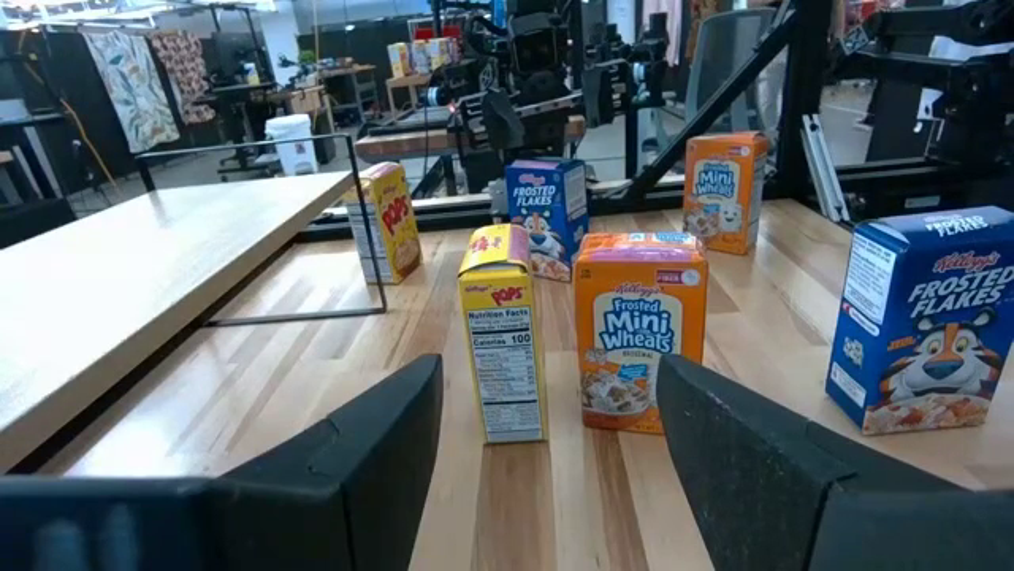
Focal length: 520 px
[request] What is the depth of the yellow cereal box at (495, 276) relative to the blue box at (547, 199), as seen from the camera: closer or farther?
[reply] Closer
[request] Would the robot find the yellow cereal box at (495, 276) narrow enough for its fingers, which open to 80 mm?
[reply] Yes
